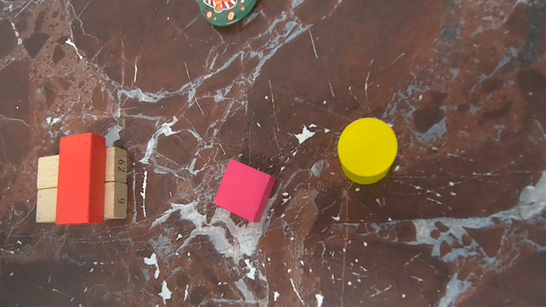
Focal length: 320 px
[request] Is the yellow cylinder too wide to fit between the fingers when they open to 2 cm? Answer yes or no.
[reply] yes
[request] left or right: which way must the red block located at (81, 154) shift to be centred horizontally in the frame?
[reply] right
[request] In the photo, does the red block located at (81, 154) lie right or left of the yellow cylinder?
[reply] left
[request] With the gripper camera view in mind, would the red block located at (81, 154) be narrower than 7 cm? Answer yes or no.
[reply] yes
